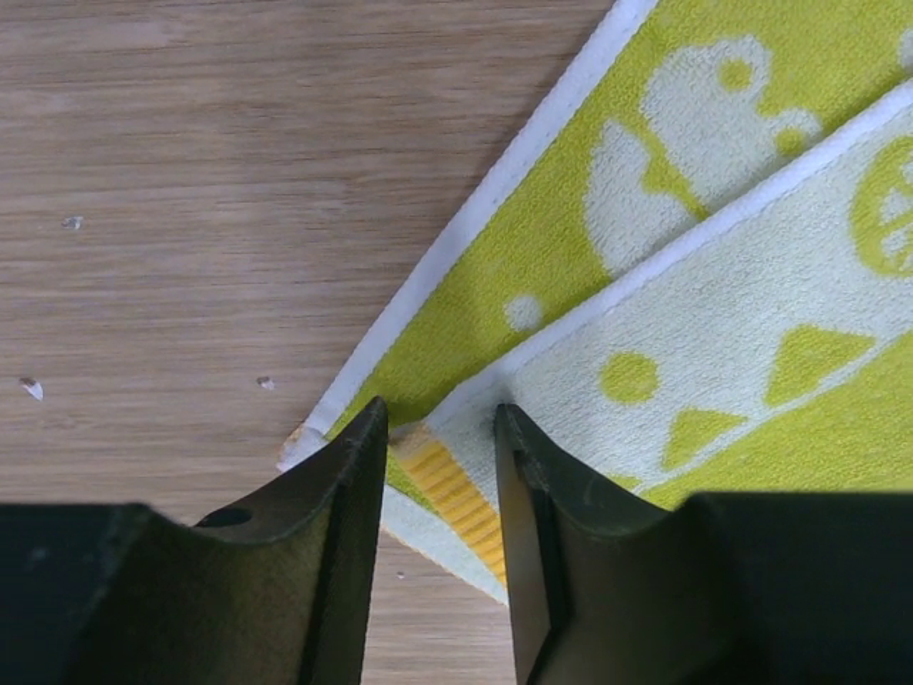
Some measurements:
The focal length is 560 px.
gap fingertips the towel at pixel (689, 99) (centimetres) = 9.3
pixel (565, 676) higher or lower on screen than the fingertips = lower
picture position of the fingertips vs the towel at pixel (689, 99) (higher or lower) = lower
